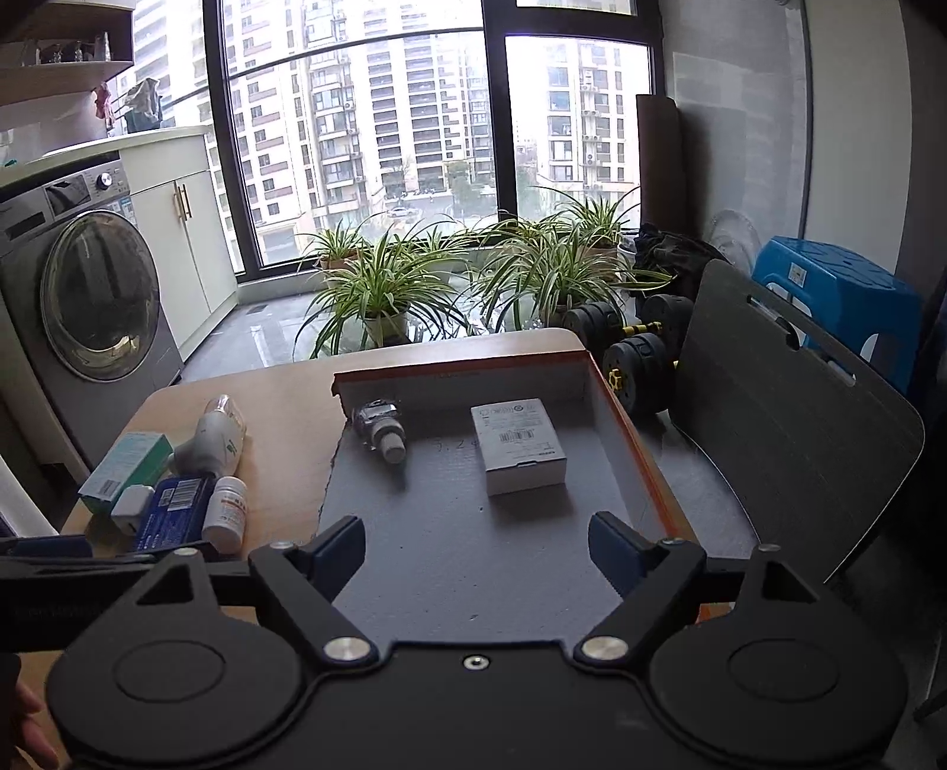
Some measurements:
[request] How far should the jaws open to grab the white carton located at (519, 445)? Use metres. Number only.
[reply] 0.056
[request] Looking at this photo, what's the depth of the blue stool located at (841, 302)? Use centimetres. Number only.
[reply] 46.9
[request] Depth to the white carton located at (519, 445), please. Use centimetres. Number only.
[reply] 30.8
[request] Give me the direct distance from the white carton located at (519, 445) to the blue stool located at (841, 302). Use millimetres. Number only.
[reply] 561
